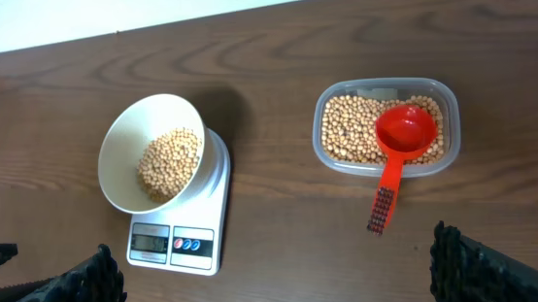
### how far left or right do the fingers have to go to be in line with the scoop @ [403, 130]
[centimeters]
The lateral shift required before the jaws line up with the scoop @ [403, 130] is 16.2 cm to the right.

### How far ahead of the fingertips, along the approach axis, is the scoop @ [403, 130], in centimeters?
The remaining forward travel before the fingers are even with the scoop @ [403, 130] is 27.7 cm.

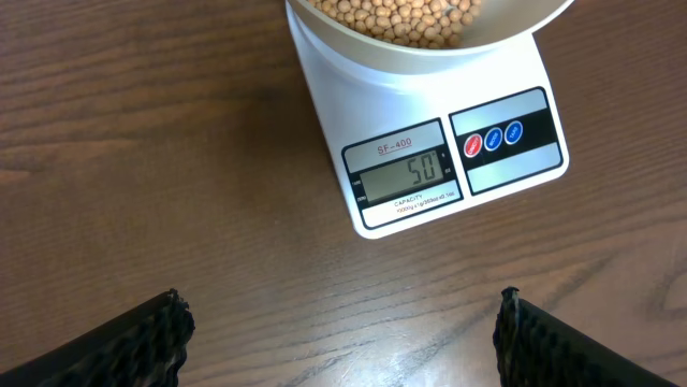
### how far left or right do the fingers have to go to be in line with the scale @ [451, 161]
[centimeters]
The lateral shift required before the jaws line up with the scale @ [451, 161] is 6.8 cm to the right.

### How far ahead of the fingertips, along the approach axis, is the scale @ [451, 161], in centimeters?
The remaining forward travel before the fingers are even with the scale @ [451, 161] is 14.1 cm.

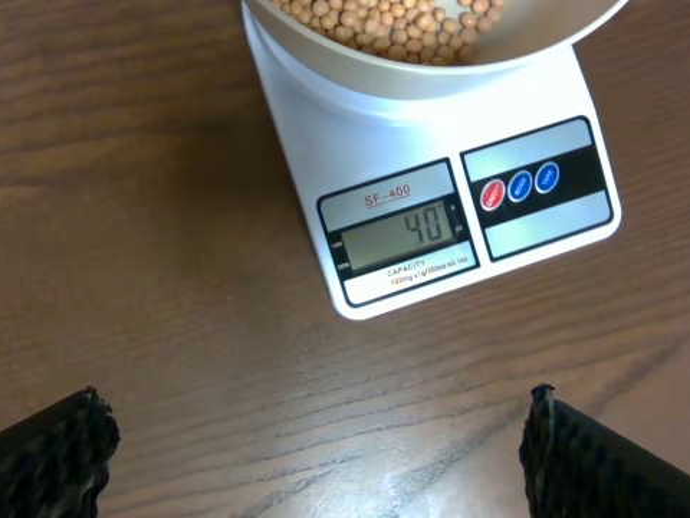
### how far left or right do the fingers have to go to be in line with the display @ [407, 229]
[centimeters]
The lateral shift required before the jaws line up with the display @ [407, 229] is 4.1 cm to the right.

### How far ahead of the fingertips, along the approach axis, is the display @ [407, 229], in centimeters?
The remaining forward travel before the fingers are even with the display @ [407, 229] is 13.6 cm.

